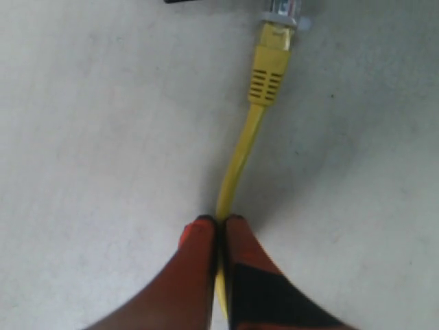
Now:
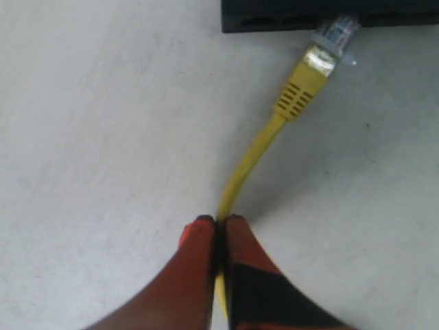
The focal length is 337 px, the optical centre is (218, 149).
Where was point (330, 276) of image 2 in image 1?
[318, 259]
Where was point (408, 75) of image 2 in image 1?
[367, 36]
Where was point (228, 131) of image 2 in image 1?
[186, 125]
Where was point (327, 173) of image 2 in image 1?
[298, 153]
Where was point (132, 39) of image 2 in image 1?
[68, 42]
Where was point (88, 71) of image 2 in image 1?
[27, 84]
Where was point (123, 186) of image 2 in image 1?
[86, 199]
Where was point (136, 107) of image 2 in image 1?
[85, 114]
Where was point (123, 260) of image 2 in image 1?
[99, 276]
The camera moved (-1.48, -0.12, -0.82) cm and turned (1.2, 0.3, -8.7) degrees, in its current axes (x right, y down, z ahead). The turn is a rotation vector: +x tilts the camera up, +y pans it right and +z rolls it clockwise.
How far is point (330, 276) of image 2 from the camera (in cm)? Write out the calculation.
Same point in image 1: (318, 259)
Lens distortion: small
With the camera's turn undone = (318, 259) rotated by (-1.2, -0.3, 8.7) degrees = (298, 281)
Disparity in x = 298 - 330 = -32 px
Pixels from centre = 298 - 218 = 80 px
Depth = (focal length * move right - pixels from centre * move ahead) / disparity = (337 * (-1.48) - 80 * (-0.82)) / (-32) = (-498.76 - (-65.6)) / (-32) = -433.16 / (-32) = 13.5 cm
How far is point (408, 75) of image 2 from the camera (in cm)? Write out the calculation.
Same point in image 1: (367, 36)
Lens distortion: small
With the camera's turn undone = (367, 36) rotated by (-1.2, -0.3, 8.7) degrees = (379, 67)
Disparity in x = 379 - 408 = -29 px
Pixels from centre = 379 - 218 = 161 px
Depth = (focal length * move right - pixels from centre * move ahead) / disparity = (337 * (-1.48) - 161 * (-0.82)) / (-29) = (-498.76 - (-132.02)) / (-29) = -366.74 / (-29) = 12.6 cm
